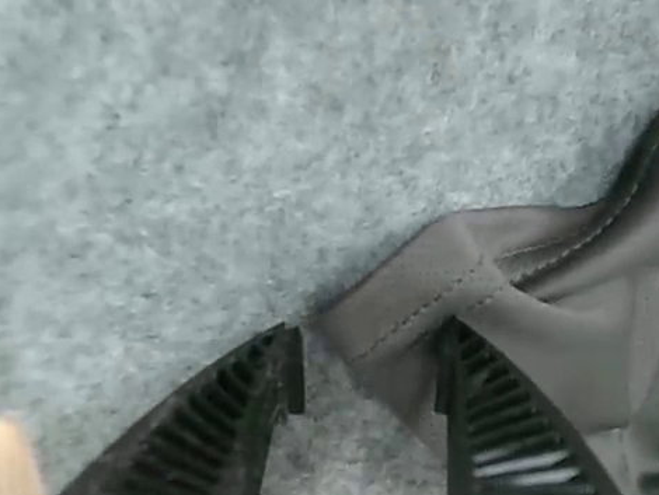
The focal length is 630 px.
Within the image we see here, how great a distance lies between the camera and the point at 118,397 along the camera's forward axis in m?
0.119

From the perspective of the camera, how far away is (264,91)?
0.112 meters

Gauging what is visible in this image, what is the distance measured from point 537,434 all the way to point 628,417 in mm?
75

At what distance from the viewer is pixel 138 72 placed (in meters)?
0.104

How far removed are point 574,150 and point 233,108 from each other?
75 mm

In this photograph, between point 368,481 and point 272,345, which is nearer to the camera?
point 272,345

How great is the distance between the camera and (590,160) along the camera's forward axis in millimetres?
140

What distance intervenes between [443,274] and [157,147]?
0.058m

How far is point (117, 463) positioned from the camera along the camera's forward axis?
0.090 metres

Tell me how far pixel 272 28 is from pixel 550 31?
5.7 cm

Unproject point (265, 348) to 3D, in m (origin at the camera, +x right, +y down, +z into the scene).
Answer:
(-0.012, 0.019, 0.118)

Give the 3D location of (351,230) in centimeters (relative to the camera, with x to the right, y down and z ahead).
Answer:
(0.4, -0.3, 12.5)

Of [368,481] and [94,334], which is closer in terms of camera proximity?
[94,334]

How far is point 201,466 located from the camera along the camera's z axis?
0.093 metres

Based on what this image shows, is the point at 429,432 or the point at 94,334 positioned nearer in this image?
the point at 94,334

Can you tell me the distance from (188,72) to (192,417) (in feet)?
0.184

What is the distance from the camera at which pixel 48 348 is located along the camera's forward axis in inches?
4.41

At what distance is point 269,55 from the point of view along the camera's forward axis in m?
0.110

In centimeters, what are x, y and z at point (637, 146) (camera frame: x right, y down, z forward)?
(6.9, -2.3, 14.3)

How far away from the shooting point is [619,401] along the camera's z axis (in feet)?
0.497

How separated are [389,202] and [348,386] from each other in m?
0.040
